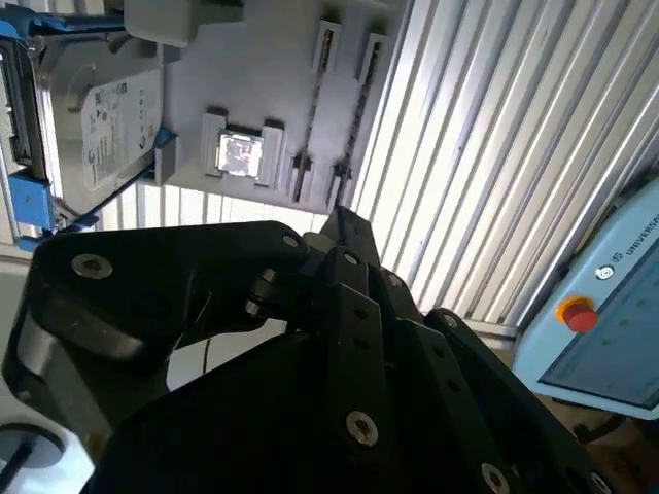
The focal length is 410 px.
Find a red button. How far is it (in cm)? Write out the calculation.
Position in the image: (580, 318)
Opposite edges: (569, 307), (591, 329)
Size in pixels = √((591 − 569)² + (329 − 307)²) = 31 px
Real size ≈ 3.0 cm
Depth = focal length × real size / size in pixels = 410 × 3.0 / 31 = 39.7 cm
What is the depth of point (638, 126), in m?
0.348
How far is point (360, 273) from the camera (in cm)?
11.5
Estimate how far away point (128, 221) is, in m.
0.390
